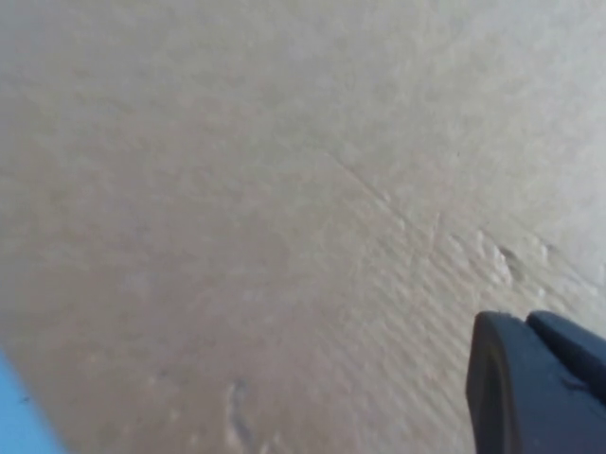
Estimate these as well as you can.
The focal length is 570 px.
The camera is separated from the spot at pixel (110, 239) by 7.0in.
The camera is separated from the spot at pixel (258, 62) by 8.5in.
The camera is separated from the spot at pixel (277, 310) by 6.7in.
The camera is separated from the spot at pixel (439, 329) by 6.7in.
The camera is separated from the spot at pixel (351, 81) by 8.5in.
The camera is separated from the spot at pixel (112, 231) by 7.0in.
